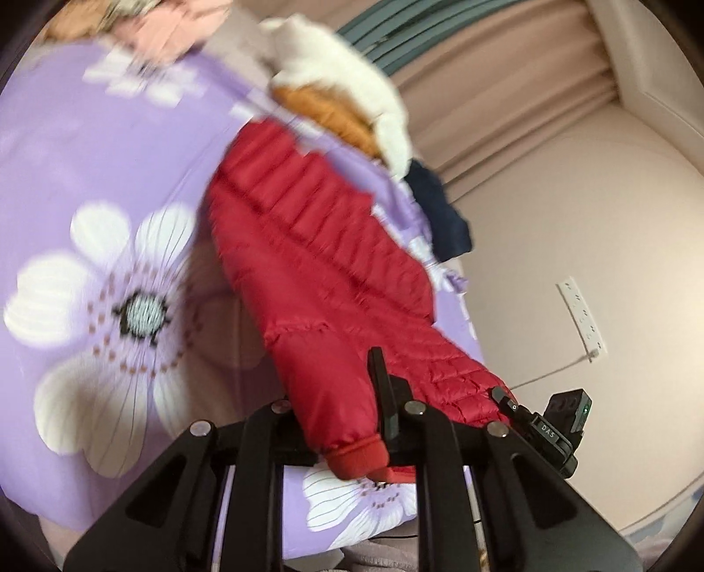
<question>If you stretched a string from the point at (350, 310) straight to the point at (155, 353), how long would it be?</question>
<answer>8.6 inches</answer>
<question>So how far is the point at (227, 384) from the point at (295, 79)?</question>
<answer>22.0 inches</answer>
<question>From the camera, how far is the point at (457, 322)?</question>
<answer>29.5 inches</answer>
<question>camera to the point at (155, 353) distance pls</question>
<answer>6.4 inches</answer>
<question>depth of the point at (355, 403)</question>
<answer>2.9 inches</answer>
<question>If you measured from the camera, how much farther would the point at (350, 310) be than the point at (147, 243)?</question>
<answer>5.0 inches</answer>
<question>does the point at (295, 79) sit closer to the lens than the point at (227, 384) does
(yes/no)</question>
<answer>no</answer>
